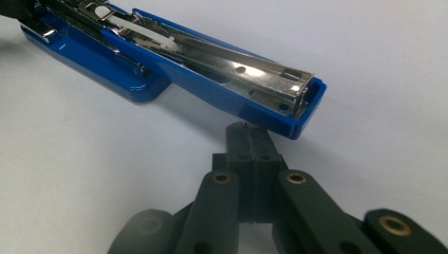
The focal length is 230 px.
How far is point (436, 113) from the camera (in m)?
0.12
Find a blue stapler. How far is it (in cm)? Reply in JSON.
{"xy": [138, 53], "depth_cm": 11.3}
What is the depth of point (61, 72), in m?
0.15
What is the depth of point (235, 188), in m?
0.06
